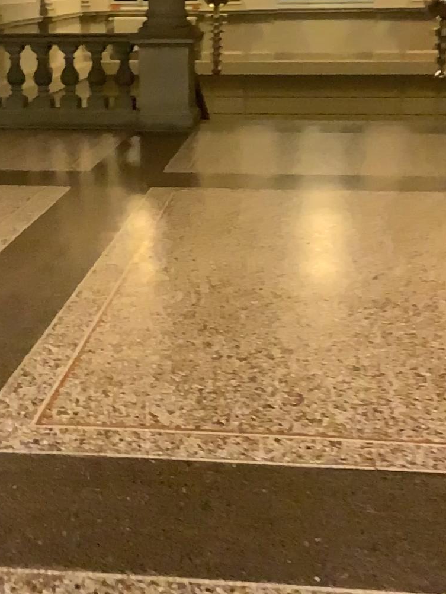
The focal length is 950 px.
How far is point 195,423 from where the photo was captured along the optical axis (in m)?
3.05

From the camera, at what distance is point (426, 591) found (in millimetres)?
2247

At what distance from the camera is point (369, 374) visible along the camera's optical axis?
11.2 ft

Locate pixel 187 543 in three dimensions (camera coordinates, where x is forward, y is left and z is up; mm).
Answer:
(2417, 90, -604)

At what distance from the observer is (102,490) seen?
2637 millimetres

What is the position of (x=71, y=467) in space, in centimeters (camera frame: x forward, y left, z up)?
(275, 43, -48)

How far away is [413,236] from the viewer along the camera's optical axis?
4.80 meters

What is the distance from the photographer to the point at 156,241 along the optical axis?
15.7ft

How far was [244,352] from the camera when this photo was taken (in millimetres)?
3602

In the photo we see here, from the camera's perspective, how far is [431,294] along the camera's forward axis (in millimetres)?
4145

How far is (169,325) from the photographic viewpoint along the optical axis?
3837mm

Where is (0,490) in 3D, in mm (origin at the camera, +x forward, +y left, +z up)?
(2635, 609, -525)
